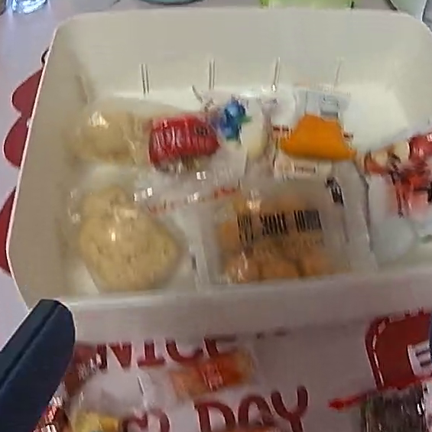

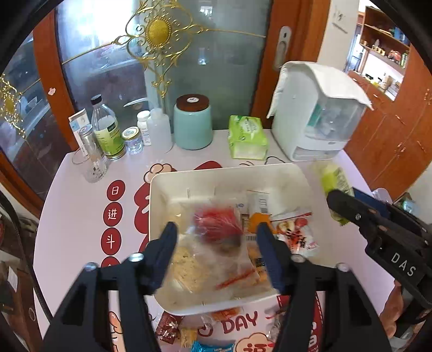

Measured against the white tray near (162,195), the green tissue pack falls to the right in the image.
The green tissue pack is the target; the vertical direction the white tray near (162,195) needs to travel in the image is up.
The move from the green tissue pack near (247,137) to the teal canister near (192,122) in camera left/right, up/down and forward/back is 14.0 cm to the left, 3.1 cm up and 2.5 cm back.
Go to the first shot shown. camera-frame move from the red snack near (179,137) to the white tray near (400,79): 19.0 cm to the right, 6.7 cm up and 10.9 cm forward
